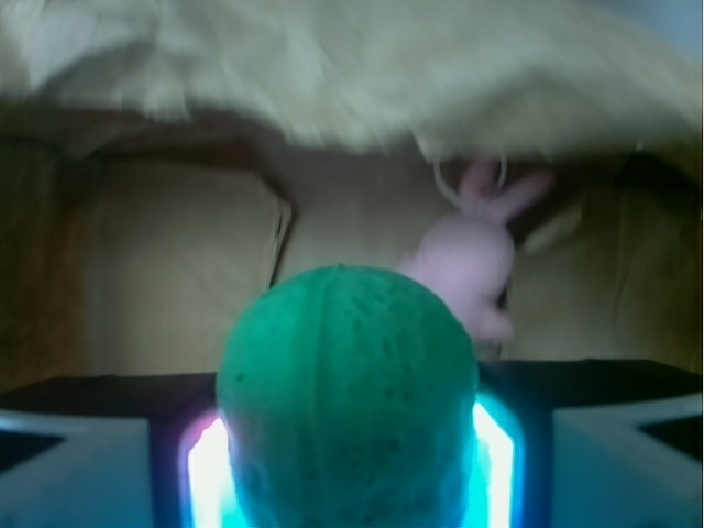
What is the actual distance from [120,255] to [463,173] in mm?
169

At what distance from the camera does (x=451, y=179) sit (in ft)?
0.532

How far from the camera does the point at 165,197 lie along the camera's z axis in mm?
178

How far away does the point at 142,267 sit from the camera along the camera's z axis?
177mm

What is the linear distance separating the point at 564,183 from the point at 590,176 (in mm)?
15

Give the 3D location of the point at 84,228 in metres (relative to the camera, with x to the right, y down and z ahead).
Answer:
(-0.126, -0.021, 0.176)

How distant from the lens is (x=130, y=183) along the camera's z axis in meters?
0.178

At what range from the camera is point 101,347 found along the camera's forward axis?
177mm

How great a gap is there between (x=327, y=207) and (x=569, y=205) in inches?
4.43

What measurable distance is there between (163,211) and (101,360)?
81mm

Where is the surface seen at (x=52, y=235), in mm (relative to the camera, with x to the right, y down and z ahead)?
(-138, -16, 168)

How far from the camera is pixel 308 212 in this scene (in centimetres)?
17.5

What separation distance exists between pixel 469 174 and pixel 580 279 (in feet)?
0.236

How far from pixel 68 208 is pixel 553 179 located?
229mm

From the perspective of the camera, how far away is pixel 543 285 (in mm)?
163

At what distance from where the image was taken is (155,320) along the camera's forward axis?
17.6cm

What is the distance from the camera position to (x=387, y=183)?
0.173m

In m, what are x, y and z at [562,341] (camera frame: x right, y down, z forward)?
(0.106, 0.033, 0.163)
